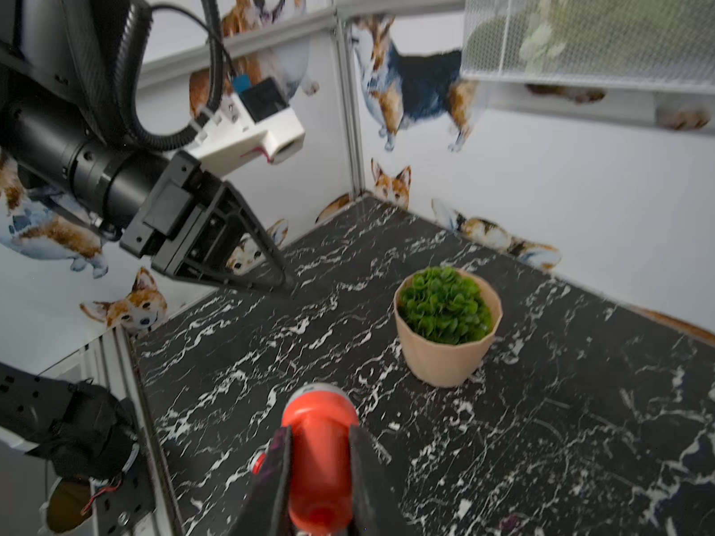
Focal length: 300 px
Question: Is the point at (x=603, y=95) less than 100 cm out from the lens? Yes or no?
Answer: Yes.

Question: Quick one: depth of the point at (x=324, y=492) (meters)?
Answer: From the viewpoint of this photo, the point at (x=324, y=492) is 0.077 m away.

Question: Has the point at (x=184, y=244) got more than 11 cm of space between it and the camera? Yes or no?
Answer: Yes.

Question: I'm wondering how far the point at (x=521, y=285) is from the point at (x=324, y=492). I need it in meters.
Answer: Measured point to point, the point at (x=324, y=492) and the point at (x=521, y=285) are 0.600 m apart.

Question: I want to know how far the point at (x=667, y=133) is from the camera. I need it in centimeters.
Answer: The camera is separated from the point at (x=667, y=133) by 43.3 cm.

